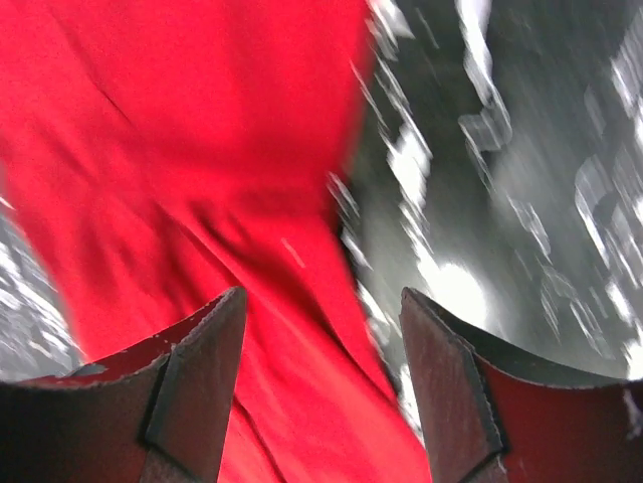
- Which sits in front relative to the camera, the point at x=436, y=55 or the point at x=417, y=454? Answer in a sentence.
- The nearer to the camera, of the point at x=436, y=55 and the point at x=417, y=454, is the point at x=436, y=55.
- depth check: the point at x=165, y=421 beyond the point at x=106, y=146? True or false?
- false
- What distance is the point at x=160, y=16 from the camera at? Answer in a sentence.
- Along the camera's viewing axis, the point at x=160, y=16 is 19.7 centimetres out.
- the depth at the point at x=588, y=451? Answer in a sentence.
- The point at x=588, y=451 appears at a camera distance of 4.9 centimetres.
